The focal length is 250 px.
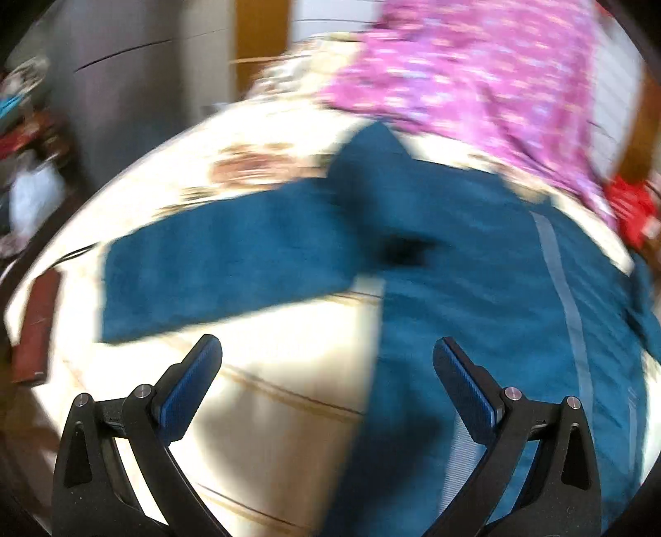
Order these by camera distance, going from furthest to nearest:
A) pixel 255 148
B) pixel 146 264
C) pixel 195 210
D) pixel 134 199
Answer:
pixel 255 148
pixel 134 199
pixel 195 210
pixel 146 264

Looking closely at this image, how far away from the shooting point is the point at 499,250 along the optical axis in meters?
0.266

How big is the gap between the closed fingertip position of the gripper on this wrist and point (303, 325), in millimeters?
78

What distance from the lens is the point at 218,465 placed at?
12.5 centimetres

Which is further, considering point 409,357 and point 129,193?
point 129,193

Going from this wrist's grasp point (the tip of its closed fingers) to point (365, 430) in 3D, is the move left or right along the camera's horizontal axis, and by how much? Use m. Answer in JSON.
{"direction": "right", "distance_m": 0.024}

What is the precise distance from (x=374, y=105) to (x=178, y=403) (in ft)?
2.410

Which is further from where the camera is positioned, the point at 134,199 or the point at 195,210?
the point at 134,199

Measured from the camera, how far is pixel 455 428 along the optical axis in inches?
5.32

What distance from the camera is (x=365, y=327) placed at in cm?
20.8

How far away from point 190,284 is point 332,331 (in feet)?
0.419

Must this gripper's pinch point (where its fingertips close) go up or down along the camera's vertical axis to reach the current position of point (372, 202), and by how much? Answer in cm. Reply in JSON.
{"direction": "up", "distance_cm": 9.1}

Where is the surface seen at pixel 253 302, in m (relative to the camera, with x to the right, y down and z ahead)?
(-0.061, 0.026, 0.203)

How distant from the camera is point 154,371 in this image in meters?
0.161

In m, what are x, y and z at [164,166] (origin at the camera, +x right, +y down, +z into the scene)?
(-0.298, -0.191, 0.369)

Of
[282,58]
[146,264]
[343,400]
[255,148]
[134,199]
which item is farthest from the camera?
[282,58]

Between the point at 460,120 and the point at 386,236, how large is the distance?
2.324 ft

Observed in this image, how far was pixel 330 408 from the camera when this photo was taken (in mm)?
163

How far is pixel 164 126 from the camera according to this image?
3.041 ft

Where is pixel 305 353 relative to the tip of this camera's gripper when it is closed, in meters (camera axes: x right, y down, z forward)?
(-0.017, 0.029, 0.059)

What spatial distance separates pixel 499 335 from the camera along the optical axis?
0.185 m

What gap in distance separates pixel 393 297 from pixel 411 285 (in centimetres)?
2.3

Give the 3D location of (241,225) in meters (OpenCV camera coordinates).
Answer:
(-0.086, -0.045, 0.242)

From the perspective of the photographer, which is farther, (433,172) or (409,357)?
(433,172)

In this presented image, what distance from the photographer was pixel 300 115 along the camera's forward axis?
553 mm

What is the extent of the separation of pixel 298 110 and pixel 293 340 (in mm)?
612

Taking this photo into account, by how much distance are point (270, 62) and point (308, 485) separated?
3.494ft
